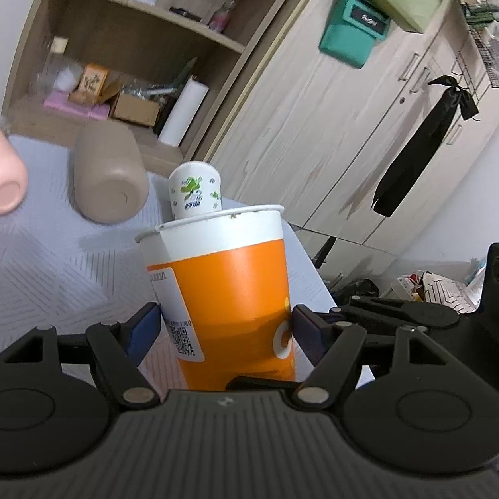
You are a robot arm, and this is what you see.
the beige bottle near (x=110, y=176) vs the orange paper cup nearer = The orange paper cup.
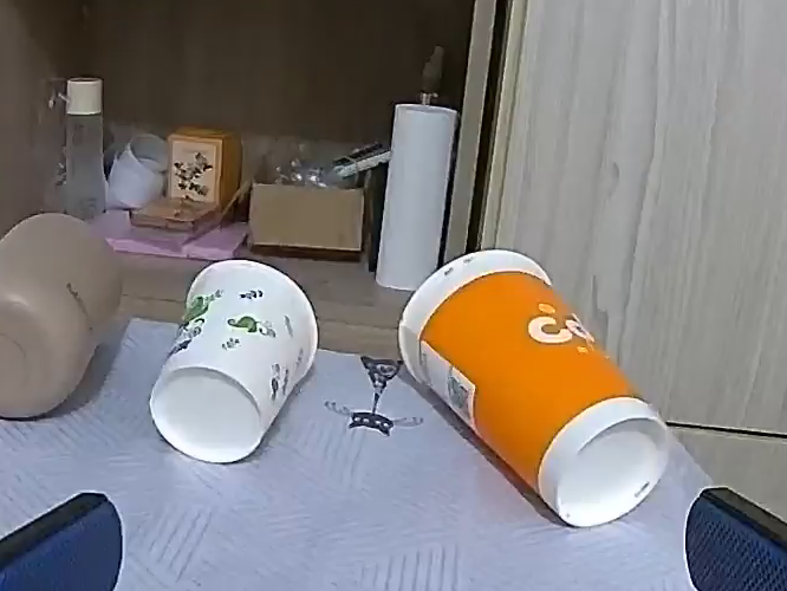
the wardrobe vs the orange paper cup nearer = The orange paper cup.
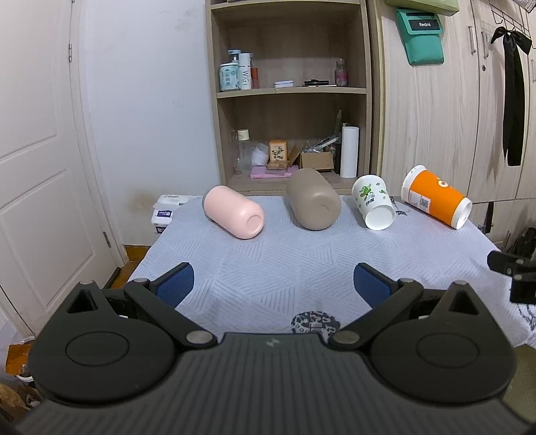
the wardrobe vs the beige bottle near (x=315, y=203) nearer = The beige bottle.
